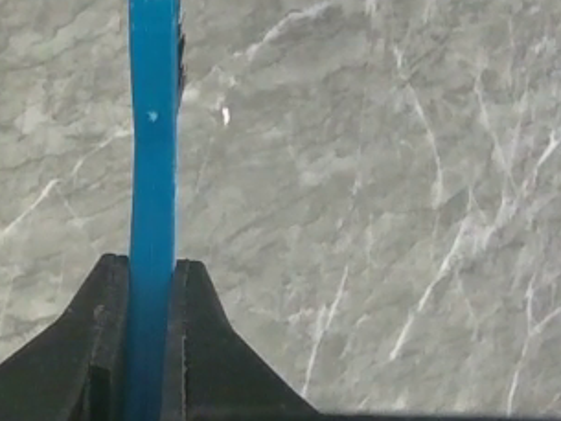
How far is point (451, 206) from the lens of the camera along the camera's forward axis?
0.422 meters

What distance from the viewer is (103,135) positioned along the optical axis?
349 mm

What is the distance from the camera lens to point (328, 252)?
0.401 metres

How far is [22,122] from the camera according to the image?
33.5 cm

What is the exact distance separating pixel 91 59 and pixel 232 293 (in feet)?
0.425

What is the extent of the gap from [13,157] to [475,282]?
0.808 ft

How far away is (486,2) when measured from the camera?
0.406 metres

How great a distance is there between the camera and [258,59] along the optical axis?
0.369m

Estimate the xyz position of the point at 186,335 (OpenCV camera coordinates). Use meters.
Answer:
(-0.012, 0.016, 0.102)

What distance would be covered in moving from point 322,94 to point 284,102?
0.020 meters

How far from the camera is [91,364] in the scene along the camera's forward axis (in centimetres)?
9.1

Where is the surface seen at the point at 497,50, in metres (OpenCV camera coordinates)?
(0.108, -0.081, 0.414)

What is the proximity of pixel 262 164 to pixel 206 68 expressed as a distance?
53 mm

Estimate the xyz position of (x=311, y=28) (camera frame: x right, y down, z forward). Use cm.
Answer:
(1.4, -8.6, 37.5)

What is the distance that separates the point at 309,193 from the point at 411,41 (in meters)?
0.089

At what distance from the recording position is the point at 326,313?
40.8 centimetres

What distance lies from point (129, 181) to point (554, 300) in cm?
24.6

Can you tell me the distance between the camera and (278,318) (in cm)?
39.8
